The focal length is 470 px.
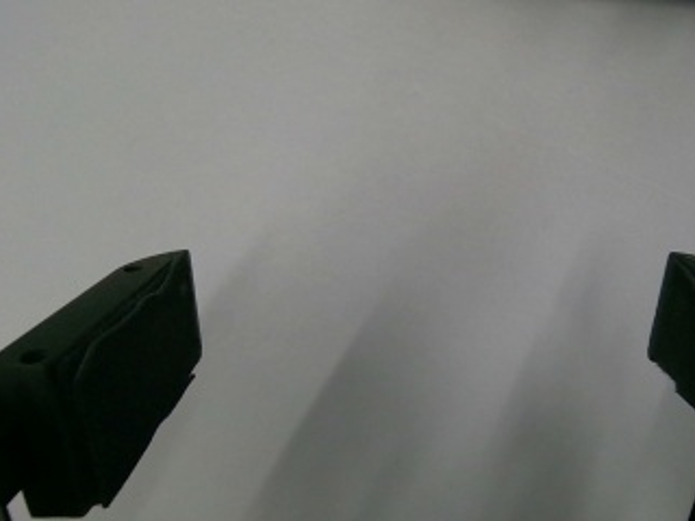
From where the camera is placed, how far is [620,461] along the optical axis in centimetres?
11.3

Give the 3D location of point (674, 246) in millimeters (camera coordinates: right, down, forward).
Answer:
(102, -4, 138)

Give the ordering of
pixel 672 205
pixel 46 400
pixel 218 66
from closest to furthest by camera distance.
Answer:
pixel 46 400 < pixel 672 205 < pixel 218 66

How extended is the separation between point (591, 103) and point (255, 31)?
143 millimetres

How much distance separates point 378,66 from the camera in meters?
0.190

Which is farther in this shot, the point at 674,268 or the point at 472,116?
the point at 472,116

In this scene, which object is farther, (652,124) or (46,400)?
(652,124)

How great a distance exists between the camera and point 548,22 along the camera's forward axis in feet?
0.610

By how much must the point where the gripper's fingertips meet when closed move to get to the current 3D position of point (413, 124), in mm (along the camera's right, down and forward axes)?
(5, -57, 63)

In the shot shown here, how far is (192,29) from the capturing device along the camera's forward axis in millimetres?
213

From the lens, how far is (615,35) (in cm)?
17.8

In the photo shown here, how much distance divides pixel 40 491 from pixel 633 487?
0.404ft

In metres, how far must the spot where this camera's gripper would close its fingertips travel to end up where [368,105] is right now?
0.098

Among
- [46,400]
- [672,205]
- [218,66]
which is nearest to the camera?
[46,400]

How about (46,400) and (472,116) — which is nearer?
(46,400)

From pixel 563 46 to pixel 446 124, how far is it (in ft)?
0.200

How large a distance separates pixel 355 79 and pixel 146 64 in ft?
0.305

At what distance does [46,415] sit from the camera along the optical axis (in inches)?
2.39

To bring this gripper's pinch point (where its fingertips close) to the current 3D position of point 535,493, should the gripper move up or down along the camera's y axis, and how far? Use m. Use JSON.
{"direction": "down", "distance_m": 0.052}

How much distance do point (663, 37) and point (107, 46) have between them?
0.236 metres

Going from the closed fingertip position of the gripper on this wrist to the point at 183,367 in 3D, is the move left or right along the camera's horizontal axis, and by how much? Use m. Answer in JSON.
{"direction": "left", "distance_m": 0.051}

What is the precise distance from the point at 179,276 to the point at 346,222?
79 millimetres

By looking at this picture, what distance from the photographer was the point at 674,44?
172 mm

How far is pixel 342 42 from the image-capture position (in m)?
0.198

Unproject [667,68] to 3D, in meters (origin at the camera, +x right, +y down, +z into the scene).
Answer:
(0.122, -0.073, 0.168)

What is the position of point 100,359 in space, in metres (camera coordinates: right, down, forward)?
(-0.033, 0.013, 0.066)

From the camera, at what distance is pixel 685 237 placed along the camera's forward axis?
0.138 m
